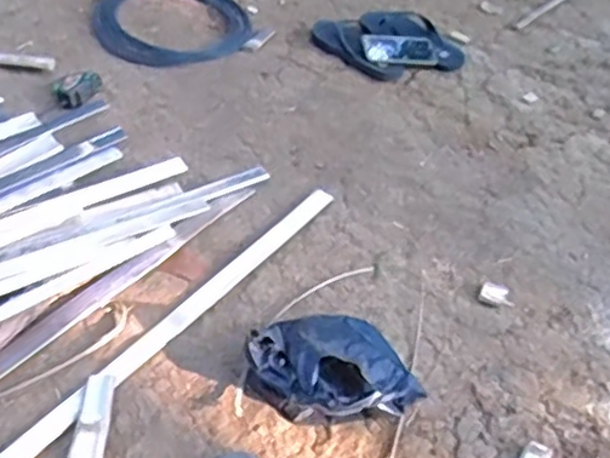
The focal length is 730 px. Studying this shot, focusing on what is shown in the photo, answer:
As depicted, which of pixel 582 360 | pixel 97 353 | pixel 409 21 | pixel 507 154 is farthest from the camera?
pixel 409 21

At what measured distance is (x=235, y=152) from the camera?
133.9cm

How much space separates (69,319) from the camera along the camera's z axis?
1001 millimetres

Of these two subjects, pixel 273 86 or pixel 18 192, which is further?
pixel 273 86

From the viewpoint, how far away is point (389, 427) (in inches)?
37.46

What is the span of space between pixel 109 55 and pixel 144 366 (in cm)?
81.2

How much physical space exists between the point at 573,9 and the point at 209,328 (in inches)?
67.25

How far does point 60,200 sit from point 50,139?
0.462 feet

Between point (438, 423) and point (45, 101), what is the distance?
902mm

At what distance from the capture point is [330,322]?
97.5 centimetres

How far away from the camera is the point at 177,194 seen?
1.191 m

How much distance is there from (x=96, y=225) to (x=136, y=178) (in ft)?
0.441

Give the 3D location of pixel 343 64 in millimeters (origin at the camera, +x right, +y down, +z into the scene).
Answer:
(85, -365, 1619)

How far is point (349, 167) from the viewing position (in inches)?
53.14

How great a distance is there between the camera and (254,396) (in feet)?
3.144

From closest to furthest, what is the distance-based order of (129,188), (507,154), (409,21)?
(129,188)
(507,154)
(409,21)

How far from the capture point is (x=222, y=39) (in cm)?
163.9

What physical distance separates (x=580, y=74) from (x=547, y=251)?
2.681 ft

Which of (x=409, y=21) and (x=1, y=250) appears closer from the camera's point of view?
(x=1, y=250)

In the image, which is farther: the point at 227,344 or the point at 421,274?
the point at 421,274

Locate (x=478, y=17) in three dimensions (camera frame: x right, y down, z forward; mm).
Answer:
(468, -572, 1984)

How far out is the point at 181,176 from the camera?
4.138ft

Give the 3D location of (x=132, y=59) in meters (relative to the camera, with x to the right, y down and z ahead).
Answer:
(-0.365, -0.359, 1.526)
